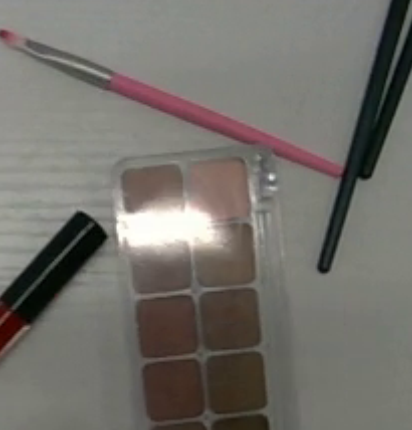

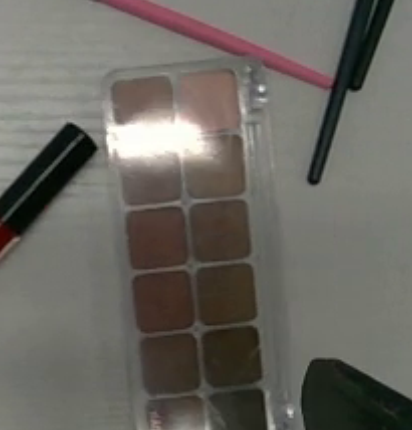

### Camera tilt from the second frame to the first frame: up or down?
up

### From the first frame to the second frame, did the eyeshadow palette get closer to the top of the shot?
yes

